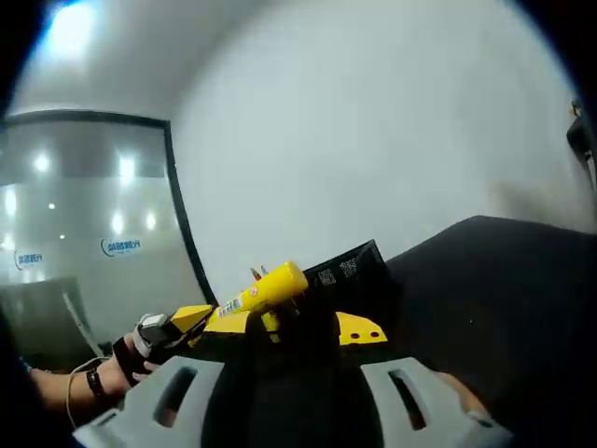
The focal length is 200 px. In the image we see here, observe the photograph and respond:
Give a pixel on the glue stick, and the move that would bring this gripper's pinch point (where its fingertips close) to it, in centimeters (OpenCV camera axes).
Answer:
(263, 289), offset (-3.8, 0.0, 3.0)

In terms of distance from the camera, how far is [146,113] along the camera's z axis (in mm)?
1109

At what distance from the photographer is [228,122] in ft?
2.881

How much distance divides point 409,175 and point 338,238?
308 millimetres

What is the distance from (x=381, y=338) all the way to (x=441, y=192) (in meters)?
0.555

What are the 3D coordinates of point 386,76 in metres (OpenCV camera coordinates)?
(0.304, -0.495, 0.477)

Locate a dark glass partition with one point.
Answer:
[84,243]

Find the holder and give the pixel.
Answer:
[340,271]

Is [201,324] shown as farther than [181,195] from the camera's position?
No

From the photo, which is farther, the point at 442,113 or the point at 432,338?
the point at 442,113

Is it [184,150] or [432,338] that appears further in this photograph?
[184,150]

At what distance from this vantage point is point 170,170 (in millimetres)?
1202

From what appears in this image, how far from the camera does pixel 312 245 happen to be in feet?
2.285

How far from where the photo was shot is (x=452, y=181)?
1.404 ft

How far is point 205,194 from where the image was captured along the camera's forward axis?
1006 millimetres

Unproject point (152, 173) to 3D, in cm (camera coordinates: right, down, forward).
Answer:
(-99.2, -34.8, 107.5)

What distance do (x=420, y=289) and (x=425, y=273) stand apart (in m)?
0.059

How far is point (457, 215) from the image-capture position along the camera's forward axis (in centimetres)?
43.2

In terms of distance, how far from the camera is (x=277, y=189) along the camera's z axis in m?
0.751

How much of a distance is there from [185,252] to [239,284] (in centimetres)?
45.1
